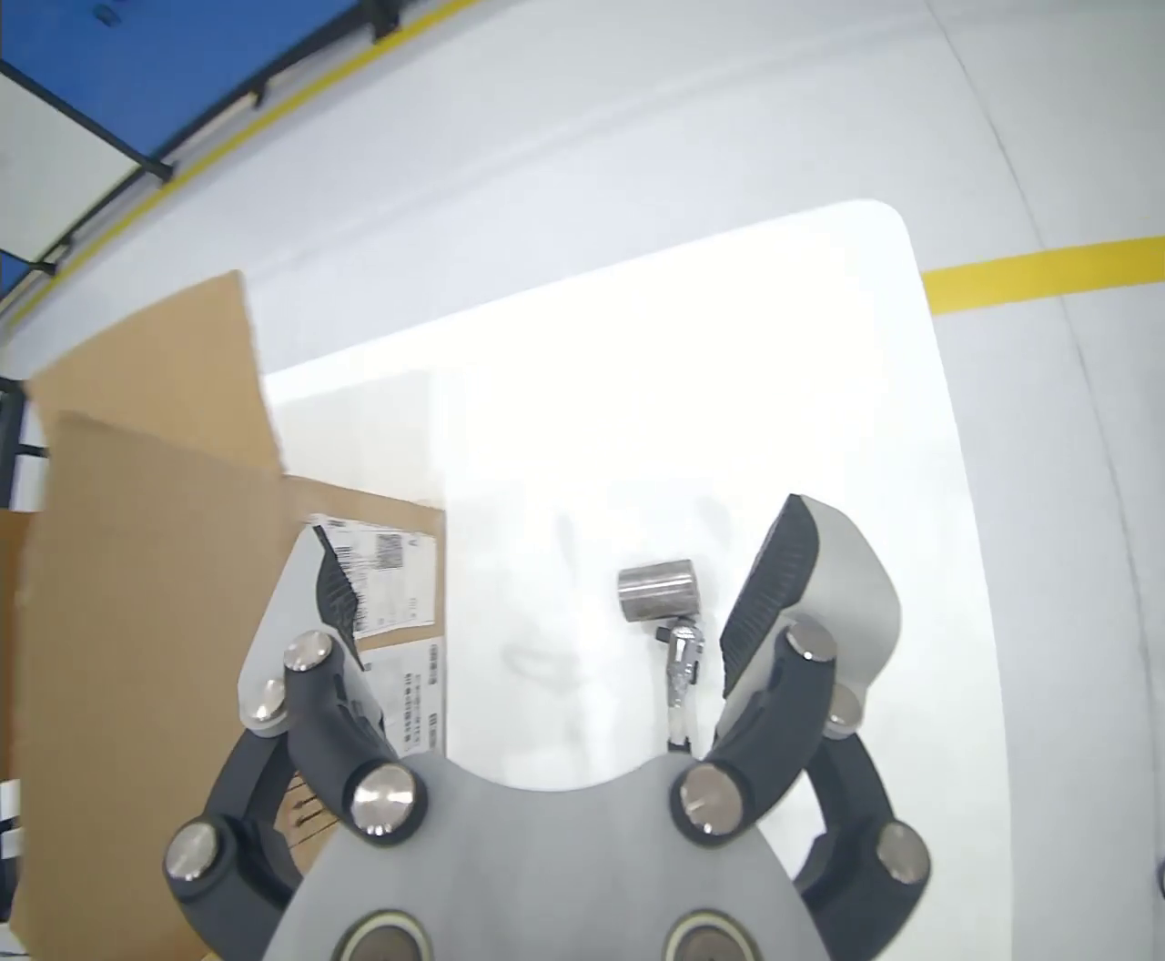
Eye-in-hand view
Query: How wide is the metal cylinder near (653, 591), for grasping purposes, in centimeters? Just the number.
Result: 3.7
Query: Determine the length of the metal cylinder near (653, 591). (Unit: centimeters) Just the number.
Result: 5.4
